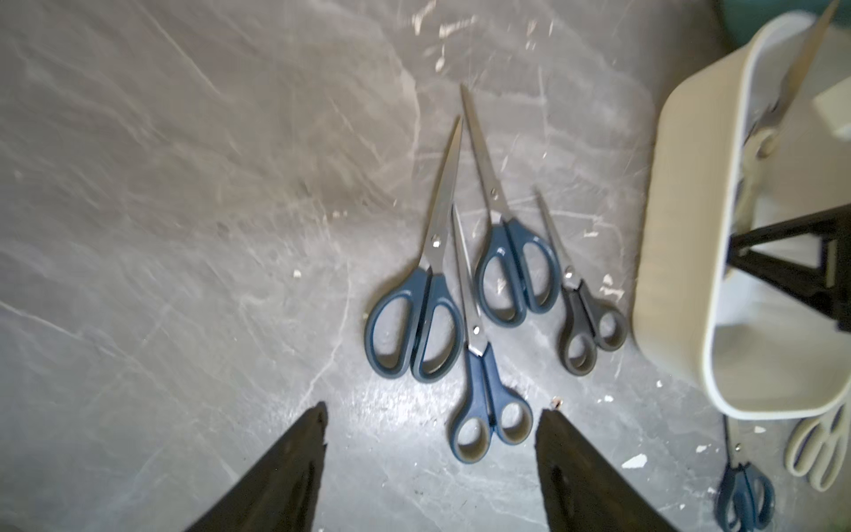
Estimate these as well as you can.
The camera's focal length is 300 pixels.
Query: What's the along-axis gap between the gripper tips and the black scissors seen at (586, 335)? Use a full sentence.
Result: The forward offset of the black scissors seen at (586, 335) from the gripper's fingertips along the gripper's pointing direction is 0.117 metres.
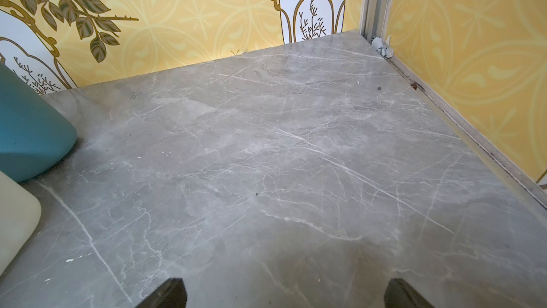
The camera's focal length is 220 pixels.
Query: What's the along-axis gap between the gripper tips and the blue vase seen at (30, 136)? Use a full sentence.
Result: The forward offset of the blue vase seen at (30, 136) from the gripper's fingertips along the gripper's pointing direction is 0.149 metres.
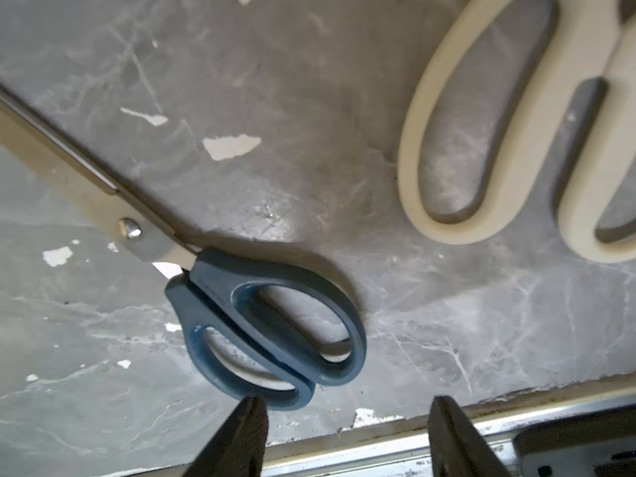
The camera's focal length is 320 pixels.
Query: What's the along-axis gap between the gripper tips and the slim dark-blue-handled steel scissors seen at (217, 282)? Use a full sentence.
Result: The forward offset of the slim dark-blue-handled steel scissors seen at (217, 282) from the gripper's fingertips along the gripper's pointing direction is 0.029 metres.
